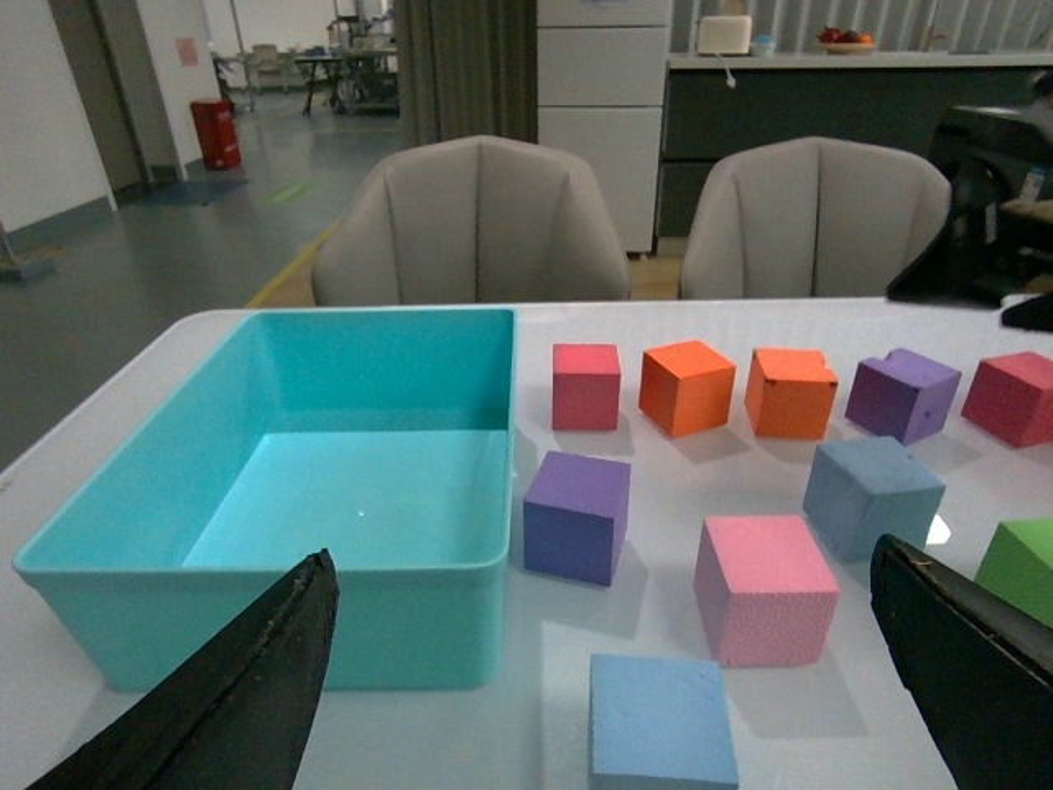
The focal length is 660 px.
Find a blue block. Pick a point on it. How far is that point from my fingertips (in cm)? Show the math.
Where the fingertips would meet: at (583, 543), depth ~ 10.2 cm
Blue block: at (660, 731), depth ~ 27.8 cm
Ahead = object depth - fingertip depth = 27.8 - 10.2 = 17.6 cm
Right of the fingertips ~ 4.9 cm
Down from the fingertips ~ 11.8 cm
Total distance = sqrt(ahead**2 + right**2 + down**2) = sqrt(17.6**2 + 4.9**2 + 11.8**2) = 21.7 cm
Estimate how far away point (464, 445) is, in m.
0.58
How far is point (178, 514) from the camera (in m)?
0.45
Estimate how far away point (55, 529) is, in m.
0.33
